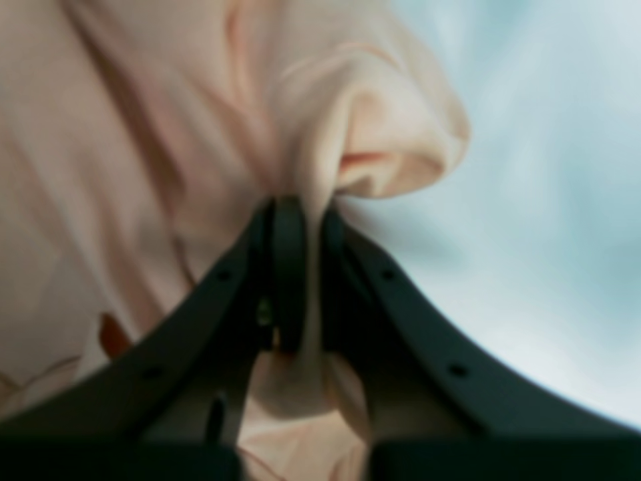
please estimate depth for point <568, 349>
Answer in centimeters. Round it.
approximately 15 centimeters
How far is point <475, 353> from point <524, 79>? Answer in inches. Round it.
approximately 5 inches
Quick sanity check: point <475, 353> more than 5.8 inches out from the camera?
nope
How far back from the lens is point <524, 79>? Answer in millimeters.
approximately 137 millimeters
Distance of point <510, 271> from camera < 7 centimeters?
nope
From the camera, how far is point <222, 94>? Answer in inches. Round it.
approximately 5 inches
